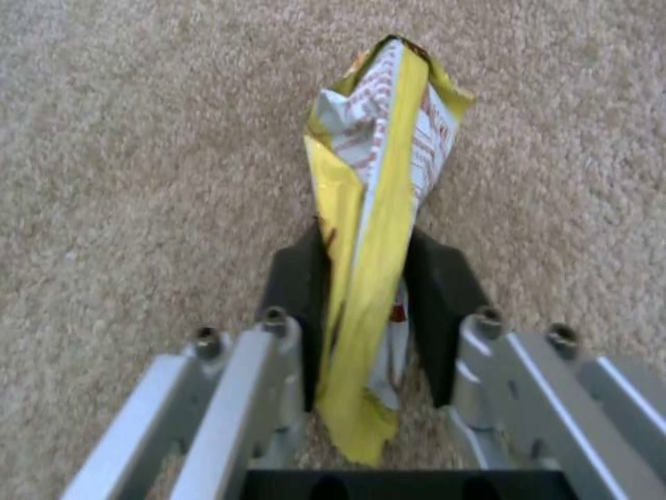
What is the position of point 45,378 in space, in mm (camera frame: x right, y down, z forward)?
(-98, 33, 113)

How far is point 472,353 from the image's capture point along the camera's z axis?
0.078 metres

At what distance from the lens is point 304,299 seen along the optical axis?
88 millimetres

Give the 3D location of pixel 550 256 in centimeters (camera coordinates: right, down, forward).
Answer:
(8.2, 0.2, 12.7)

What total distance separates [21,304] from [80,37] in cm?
10.8

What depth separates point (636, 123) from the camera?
14.8 centimetres

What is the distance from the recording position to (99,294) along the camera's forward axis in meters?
0.123

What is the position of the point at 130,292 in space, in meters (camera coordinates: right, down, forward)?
(-0.075, 0.012, 0.123)

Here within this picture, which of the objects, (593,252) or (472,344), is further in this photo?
(593,252)

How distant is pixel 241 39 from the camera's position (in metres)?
0.167

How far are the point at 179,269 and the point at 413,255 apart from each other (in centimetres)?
8.6

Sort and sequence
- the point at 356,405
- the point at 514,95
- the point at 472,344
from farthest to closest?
the point at 514,95 → the point at 356,405 → the point at 472,344

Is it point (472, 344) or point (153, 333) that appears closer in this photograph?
point (472, 344)

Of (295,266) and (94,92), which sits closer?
(295,266)

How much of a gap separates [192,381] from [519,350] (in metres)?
0.068

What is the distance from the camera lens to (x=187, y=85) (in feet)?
0.515

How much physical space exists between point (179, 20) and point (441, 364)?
0.577 feet

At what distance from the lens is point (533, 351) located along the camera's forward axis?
0.066 m

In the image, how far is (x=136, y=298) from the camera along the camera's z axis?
12.2 cm

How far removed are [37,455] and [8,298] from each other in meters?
0.047

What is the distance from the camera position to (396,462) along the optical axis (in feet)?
0.346

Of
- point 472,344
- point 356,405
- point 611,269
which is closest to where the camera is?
point 472,344

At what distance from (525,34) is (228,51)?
0.149 metres
